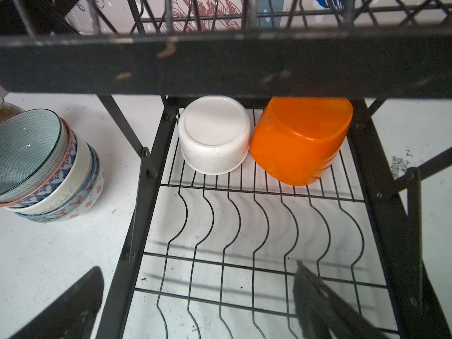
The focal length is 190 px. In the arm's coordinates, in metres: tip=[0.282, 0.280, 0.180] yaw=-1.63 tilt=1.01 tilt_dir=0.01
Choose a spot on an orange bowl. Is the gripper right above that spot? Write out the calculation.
Orange bowl: pixel (298, 140)
Where the gripper would land: (211, 283)
Offset right in the image ≈ 0.105 m
Offset up in the image ≈ 0.125 m
Image right, in the arm's axes = (cos(yaw), sin(yaw)) = (cos(-1.63), sin(-1.63)) = (-0.059, -0.998)
Image up, in the arm's axes = (-sin(yaw), cos(yaw)) = (0.998, -0.059)
Move = offset right × image right + offset up × image up = 0.105 × (-0.059, -0.998) + 0.125 × (0.998, -0.059) = (0.119, -0.112) m
Goal = tip + move = (0.282, 0.280) + (0.119, -0.112) = (0.401, 0.168) m
Distance to move = √(0.119² + (-0.112)²) = 0.163 m
Lined up (within 0.02 m)? 0.163 ≥ 0.02, so no
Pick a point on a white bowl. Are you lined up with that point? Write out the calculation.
White bowl: pixel (213, 135)
Where the gripper would land: (211, 283)
Offset right in the image ≈ 0.013 m
Offset up in the image ≈ 0.157 m
Image right, in the arm's axes = (cos(yaw), sin(yaw)) = (cos(-1.63), sin(-1.63)) = (-0.059, -0.998)
Image up, in the arm's axes = (-sin(yaw), cos(yaw)) = (0.998, -0.059)
Move = offset right × image right + offset up × image up = 0.013 × (-0.059, -0.998) + 0.157 × (0.998, -0.059) = (0.156, -0.022) m
Goal = tip + move = (0.282, 0.280) + (0.156, -0.022) = (0.438, 0.258) m
Distance to move = √(0.156² + (-0.022)²) = 0.158 m
Lined up (within 0.02 m)? 0.158 ≥ 0.02, so no
